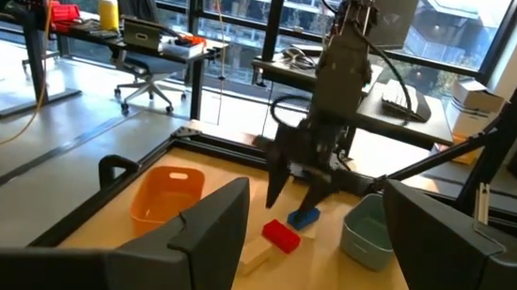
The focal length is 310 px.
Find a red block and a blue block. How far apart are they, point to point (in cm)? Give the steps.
Red block: pixel (277, 234), depth ≈ 54.8 cm
Blue block: pixel (302, 222), depth ≈ 60.0 cm
Difference in the image plane ≈ 4.7 cm
Depth difference = 60.0 - 54.8 = 5.2 cm
Total distance = √(difference in the image plane² + depth difference²) = √(4.7² + 5.2²) = 7.0 cm
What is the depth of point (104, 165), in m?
0.62
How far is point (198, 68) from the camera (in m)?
2.31
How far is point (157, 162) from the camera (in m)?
0.70
